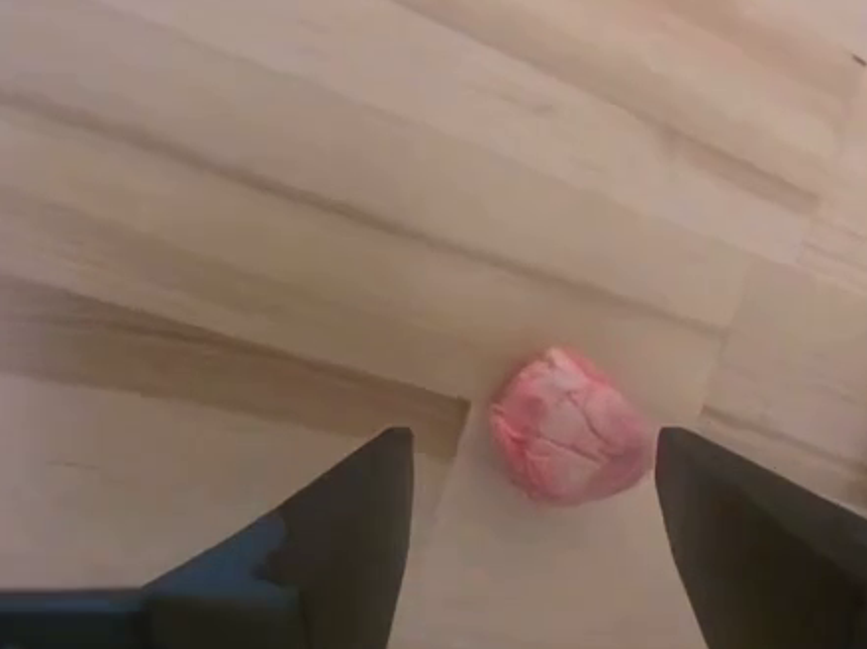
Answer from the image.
1. How wide is the small bumpy pink toy berry from the gripper's point of view? (Unit: cm) A rough figure will do.
3 centimetres
